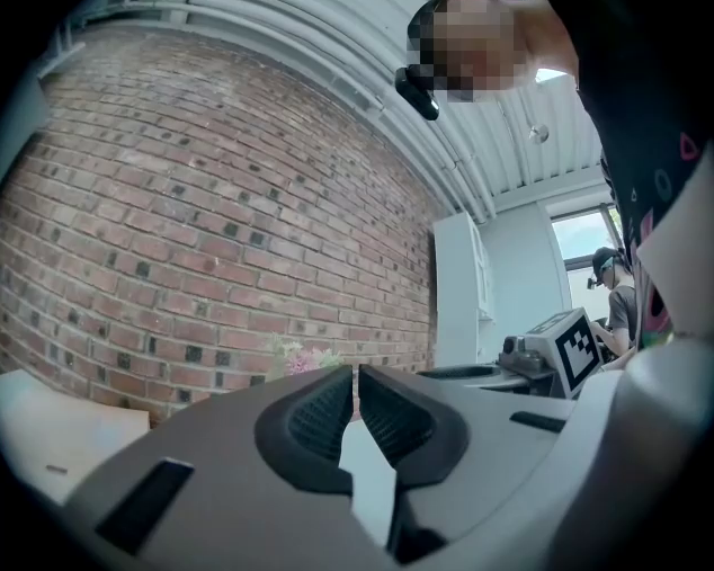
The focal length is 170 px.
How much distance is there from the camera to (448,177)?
148.2 cm

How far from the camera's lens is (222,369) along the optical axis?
368mm

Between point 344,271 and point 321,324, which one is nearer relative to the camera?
point 321,324

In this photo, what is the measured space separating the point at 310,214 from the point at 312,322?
40.6cm

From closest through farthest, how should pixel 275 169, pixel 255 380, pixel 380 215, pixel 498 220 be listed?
pixel 255 380 → pixel 275 169 → pixel 380 215 → pixel 498 220

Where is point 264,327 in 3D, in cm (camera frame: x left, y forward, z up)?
(27.6, 46.3, -12.5)

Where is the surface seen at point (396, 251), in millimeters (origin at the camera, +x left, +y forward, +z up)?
(-233, 967, 197)

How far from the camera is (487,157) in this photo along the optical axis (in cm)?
144.0

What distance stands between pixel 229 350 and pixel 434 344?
47.52 inches

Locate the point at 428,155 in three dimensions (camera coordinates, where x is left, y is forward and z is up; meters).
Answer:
(-0.660, 1.275, 1.191)

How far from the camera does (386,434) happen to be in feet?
0.24

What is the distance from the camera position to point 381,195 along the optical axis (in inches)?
37.41

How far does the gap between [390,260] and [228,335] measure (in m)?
0.79

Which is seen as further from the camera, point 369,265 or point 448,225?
point 448,225

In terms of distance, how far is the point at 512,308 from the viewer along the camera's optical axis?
1.56m

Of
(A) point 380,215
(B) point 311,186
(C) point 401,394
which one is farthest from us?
(A) point 380,215

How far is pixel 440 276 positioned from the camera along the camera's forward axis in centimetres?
111.0

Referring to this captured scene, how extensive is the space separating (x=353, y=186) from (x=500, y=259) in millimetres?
2104

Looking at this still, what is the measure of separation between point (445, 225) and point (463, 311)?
0.66 meters

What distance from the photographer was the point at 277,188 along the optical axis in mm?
536

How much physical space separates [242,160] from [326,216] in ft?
1.26

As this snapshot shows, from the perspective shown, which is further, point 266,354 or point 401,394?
point 266,354

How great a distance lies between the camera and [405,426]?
6.2cm
